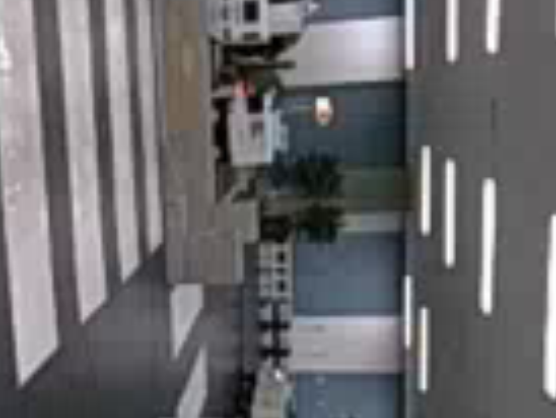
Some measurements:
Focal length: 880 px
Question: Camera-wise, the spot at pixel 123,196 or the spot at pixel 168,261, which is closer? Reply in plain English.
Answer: The closer one is the spot at pixel 123,196.

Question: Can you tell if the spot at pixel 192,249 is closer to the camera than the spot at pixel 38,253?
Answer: no

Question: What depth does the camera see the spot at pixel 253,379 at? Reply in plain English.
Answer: Estimated at 40.6 ft.

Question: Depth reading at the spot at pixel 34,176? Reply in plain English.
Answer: Roughly 11.2 ft from the viewpoint.

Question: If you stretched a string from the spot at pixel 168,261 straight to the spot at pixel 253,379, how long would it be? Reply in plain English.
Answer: Roughly 19.9 ft.

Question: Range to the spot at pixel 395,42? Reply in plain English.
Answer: Maybe 41.0 ft.

